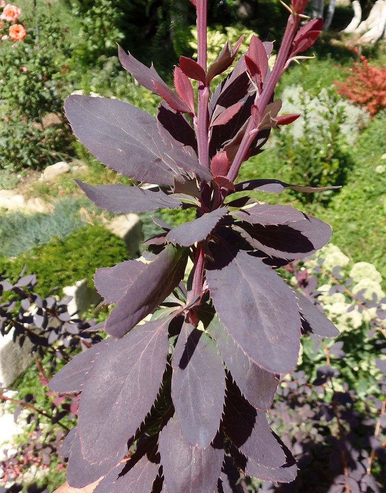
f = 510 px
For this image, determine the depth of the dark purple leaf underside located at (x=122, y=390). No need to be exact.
It's about 19cm away.

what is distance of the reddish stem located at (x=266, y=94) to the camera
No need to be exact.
18cm, roughly.

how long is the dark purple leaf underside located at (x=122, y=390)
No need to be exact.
6cm end to end.

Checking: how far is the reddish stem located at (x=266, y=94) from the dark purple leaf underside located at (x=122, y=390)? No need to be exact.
Best guess: 12cm.

